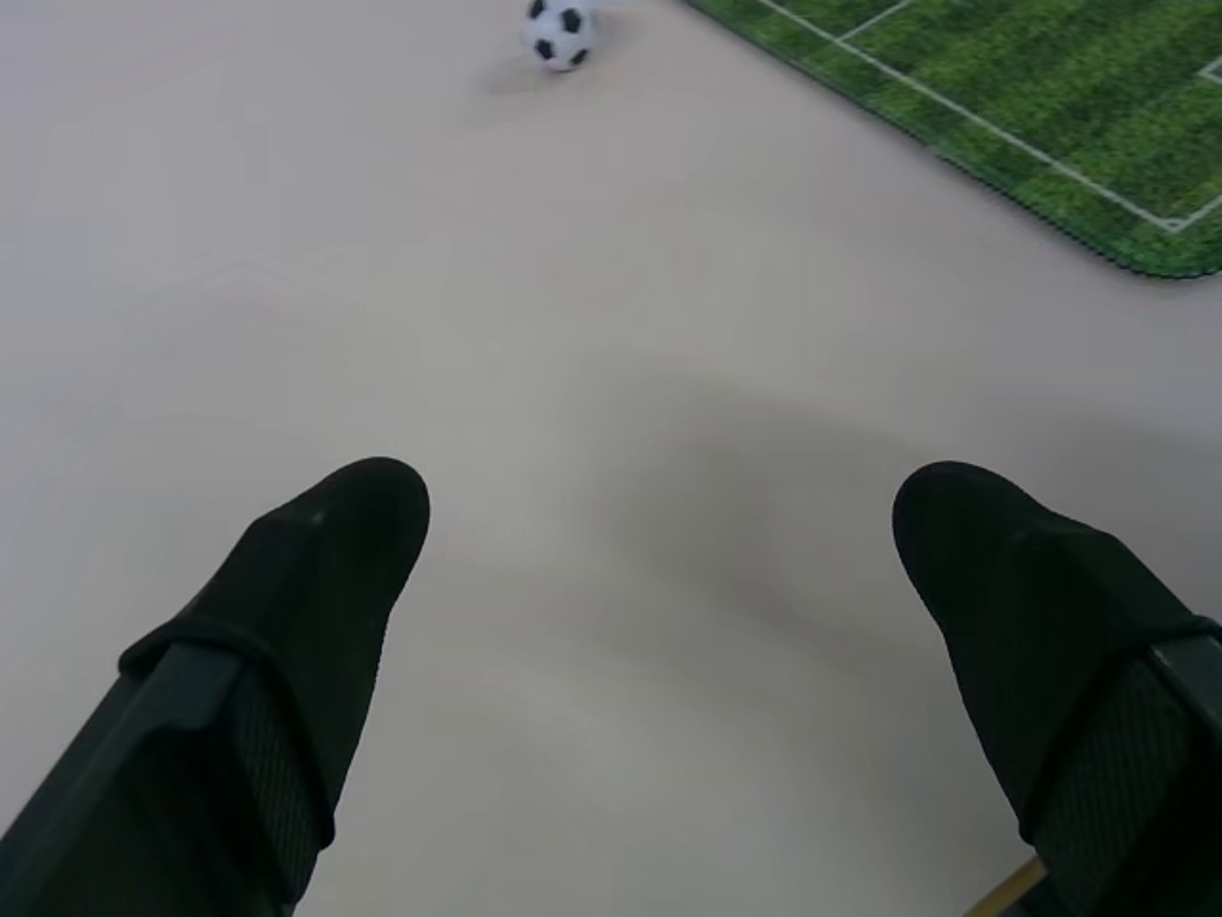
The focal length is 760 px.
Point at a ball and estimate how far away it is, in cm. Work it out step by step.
Position in the image: (556, 33)
Edge pixels: (522, 36), (596, 36)
Apparent size = 596 - 522 = 74 px
Physical size ≈ 2.5 cm
Depth = focal length · physical size / apparent size = 760 · 2.5 / 74 = 25.7 cm
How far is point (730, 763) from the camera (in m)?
0.100
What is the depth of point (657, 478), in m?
0.146
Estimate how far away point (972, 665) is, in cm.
8.5
